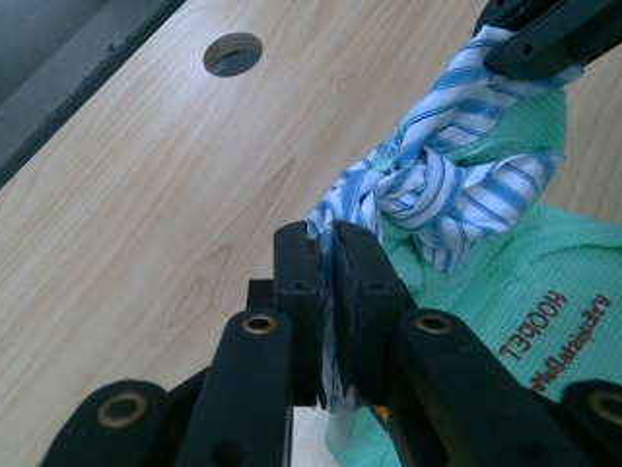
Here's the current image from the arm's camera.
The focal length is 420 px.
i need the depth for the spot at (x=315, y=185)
approx. 0.272 m

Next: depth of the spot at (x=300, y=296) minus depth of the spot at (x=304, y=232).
approx. -0.022 m

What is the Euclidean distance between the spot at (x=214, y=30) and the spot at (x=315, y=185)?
approx. 0.180 m

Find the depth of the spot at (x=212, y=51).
approx. 0.342 m

